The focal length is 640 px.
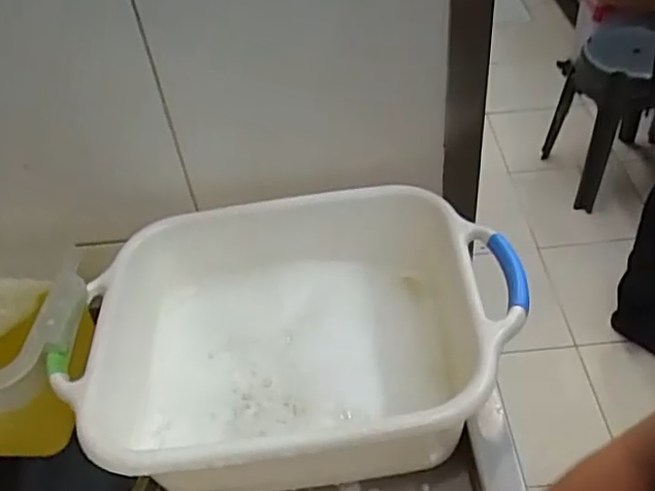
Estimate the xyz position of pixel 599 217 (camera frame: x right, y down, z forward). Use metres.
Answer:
(0.892, -0.092, 2.080)

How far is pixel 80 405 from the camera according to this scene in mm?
569

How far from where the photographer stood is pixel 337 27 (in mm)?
531

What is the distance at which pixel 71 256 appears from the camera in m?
0.78

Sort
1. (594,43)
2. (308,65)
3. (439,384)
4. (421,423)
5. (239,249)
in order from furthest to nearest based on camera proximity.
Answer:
1. (594,43)
2. (239,249)
3. (439,384)
4. (308,65)
5. (421,423)

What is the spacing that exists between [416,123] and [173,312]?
13.10 inches

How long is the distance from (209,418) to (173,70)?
350 millimetres

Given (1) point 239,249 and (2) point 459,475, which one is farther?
(1) point 239,249

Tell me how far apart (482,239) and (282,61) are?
0.867 ft

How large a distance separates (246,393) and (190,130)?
0.29m

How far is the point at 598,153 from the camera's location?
7.322 ft

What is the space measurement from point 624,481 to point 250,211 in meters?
0.48

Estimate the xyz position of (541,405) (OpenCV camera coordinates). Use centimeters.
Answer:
(56.2, 42.2, 165.0)

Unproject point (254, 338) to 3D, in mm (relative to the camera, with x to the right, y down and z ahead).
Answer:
(-82, 106, 723)

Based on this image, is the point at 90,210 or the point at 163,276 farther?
the point at 90,210

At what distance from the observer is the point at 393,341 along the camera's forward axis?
2.329 ft

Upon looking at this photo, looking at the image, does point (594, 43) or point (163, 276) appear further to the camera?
point (594, 43)

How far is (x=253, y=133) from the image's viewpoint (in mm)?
702

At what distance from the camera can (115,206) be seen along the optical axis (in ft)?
2.60

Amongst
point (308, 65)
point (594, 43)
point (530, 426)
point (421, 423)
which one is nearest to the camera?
point (421, 423)

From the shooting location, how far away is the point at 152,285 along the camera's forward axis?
0.71 m

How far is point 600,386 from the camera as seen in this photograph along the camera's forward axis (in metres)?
1.68

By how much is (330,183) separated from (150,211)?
22.6 cm
